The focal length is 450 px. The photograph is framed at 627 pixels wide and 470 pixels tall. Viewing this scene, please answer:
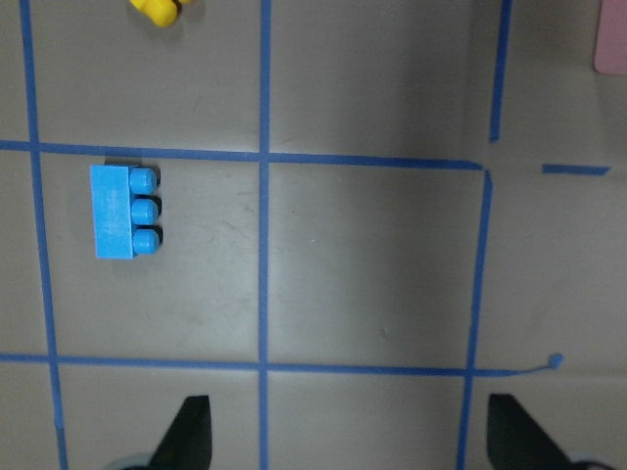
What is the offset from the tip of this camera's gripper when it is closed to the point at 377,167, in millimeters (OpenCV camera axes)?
(53, -130, 319)

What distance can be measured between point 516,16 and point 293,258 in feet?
1.098

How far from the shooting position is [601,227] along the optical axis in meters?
0.495

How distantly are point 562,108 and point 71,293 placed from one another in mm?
563

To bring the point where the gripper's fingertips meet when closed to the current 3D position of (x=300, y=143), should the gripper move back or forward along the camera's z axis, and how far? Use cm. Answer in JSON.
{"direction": "forward", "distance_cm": 31.3}

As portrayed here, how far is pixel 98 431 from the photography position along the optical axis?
53.8 cm

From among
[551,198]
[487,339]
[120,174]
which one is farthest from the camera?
[487,339]

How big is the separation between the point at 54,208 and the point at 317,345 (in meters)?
0.323

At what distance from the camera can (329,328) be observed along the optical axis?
1.690 feet

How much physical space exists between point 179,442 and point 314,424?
0.456 metres

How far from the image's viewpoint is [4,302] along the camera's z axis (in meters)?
0.505

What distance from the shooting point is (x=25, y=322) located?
0.510m

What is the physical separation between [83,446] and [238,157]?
1.290ft

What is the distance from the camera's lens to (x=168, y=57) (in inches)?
17.92

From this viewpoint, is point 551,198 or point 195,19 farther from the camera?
point 551,198

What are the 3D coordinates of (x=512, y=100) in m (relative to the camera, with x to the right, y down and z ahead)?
(0.202, -0.140, 0.466)

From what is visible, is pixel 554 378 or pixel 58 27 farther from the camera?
pixel 554 378

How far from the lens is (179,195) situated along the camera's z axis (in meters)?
0.484

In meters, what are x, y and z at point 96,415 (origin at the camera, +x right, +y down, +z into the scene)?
(-0.258, 0.211, 0.534)

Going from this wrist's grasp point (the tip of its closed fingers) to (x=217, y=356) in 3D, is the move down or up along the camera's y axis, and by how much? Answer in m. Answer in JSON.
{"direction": "down", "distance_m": 0.080}

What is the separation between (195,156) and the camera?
18.73 inches

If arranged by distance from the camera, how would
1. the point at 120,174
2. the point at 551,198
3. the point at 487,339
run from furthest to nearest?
the point at 487,339 > the point at 551,198 > the point at 120,174

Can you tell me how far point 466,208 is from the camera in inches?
19.24

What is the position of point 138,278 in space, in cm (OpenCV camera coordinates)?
(-19.6, 4.6, 50.2)

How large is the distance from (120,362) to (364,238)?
314 mm

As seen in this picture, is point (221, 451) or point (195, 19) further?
point (221, 451)

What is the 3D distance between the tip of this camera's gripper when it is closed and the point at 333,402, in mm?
398
